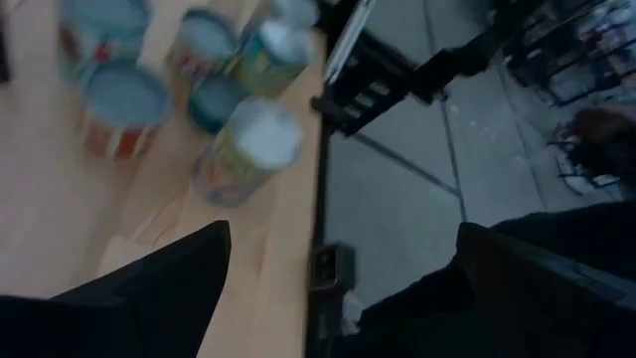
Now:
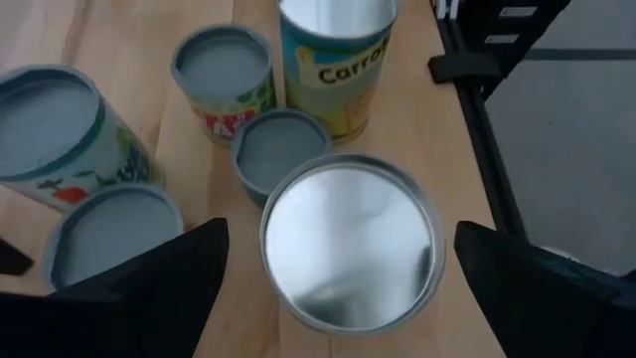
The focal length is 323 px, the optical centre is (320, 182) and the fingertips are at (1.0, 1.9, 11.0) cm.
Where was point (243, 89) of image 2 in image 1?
[219, 54]
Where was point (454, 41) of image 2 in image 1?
[327, 95]
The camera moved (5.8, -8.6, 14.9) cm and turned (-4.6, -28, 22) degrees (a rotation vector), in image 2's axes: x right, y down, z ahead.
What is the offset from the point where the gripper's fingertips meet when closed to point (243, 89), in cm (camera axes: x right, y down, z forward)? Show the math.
Match in image 1: (219, 54)
Lens distortion: small
With the camera's turn undone = (219, 54) rotated by (4.6, 28, -22) degrees = (332, 49)
Shift in x = 332 − 243 = 89 px
Pixels from centre = 332 − 320 = 12 px
Depth = (focal length × move right − pixels from centre × move ahead) / shift = (323 × 5.8 − 12 × 14.9) / 89 = (1873.4 − 178.8) / 89 = 1694.6 / 89 = 19.0 cm
Right of the camera = (x − centre x) × depth / focal length = (243 − 320) × 19.0 / 323 = -4.5 cm
Down from the camera = (y − centre y) × depth / focal length = (89 − 182) × 19.0 / 323 = -5.5 cm
From the fingertips = (right, down, depth) − fingertips = (-4.5, -5.5, 19.0) − (1.0, 1.9, 11.0) = (-5.5, -7.4, 8.0) cm
Is that point where the fingertips would close? no
